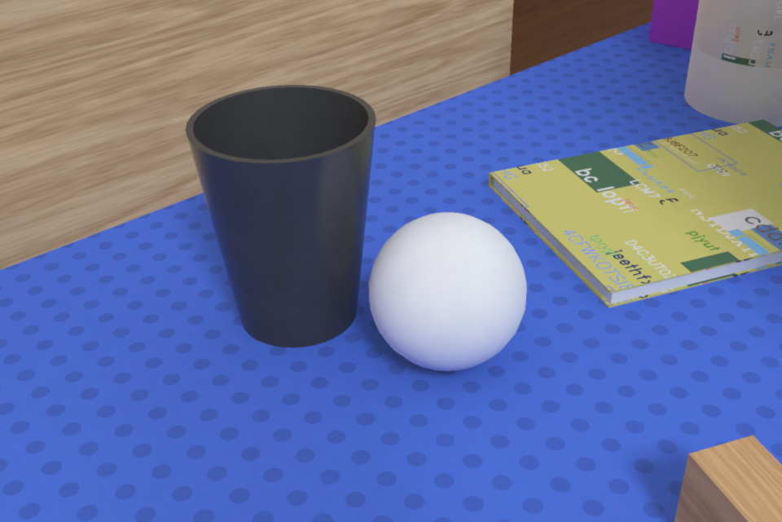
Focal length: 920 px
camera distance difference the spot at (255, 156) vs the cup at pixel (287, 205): 0.06 meters.
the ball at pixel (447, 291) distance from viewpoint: 0.36 meters.
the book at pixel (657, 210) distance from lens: 0.49 meters.
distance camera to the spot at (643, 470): 0.35 meters.
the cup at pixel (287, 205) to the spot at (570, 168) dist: 0.23 meters.
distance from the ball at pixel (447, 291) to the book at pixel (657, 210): 0.19 meters.
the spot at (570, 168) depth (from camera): 0.53 meters.
